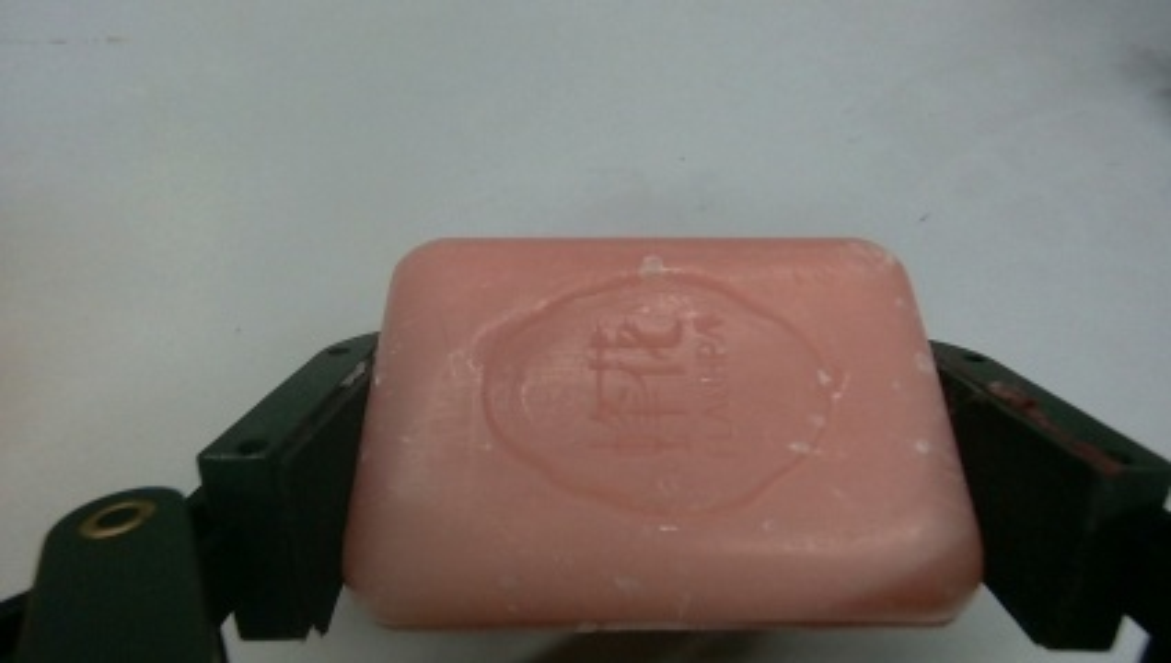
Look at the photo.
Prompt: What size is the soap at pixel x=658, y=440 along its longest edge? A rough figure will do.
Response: 68 millimeters.

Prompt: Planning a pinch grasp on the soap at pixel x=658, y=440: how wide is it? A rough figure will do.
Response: 45 millimeters.

